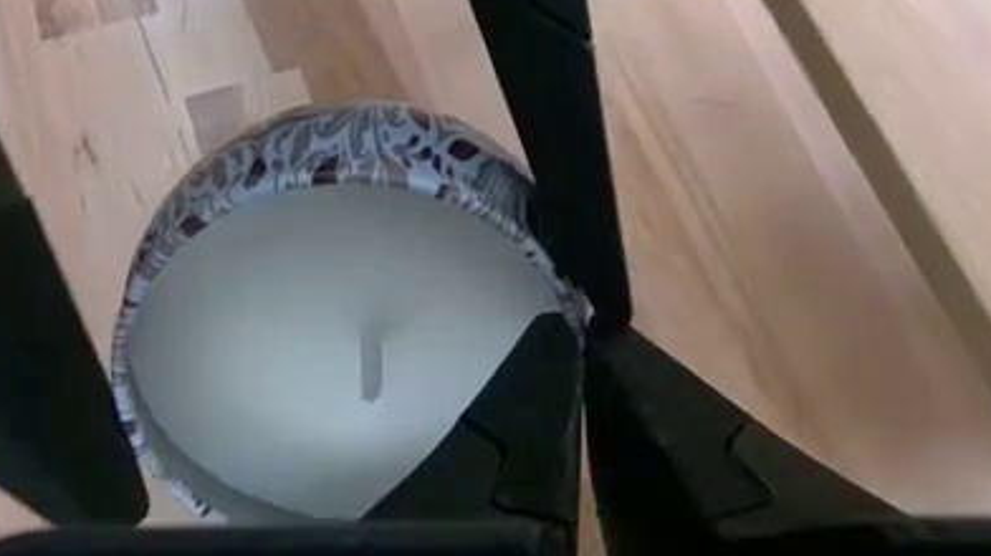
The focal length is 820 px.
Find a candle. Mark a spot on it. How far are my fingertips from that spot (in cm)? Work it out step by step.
Where the fingertips would meet: at (592, 344), depth: about 10.9 cm
Candle: at (334, 309), depth: about 11.3 cm
Forward = object depth - fingertip depth = 11.3 - 10.9 = 0.4 cm
Right of the fingertips: about -3.5 cm
Down from the fingertips: about -0.4 cm
Total distance = sqrt(forward^2 + right^2 + down^2) = sqrt(0.4^2 + (-3.5)^2 + (-0.4)^2) = 3.5 cm
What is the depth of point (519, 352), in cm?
9.2
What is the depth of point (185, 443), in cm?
11.5
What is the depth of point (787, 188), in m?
0.325
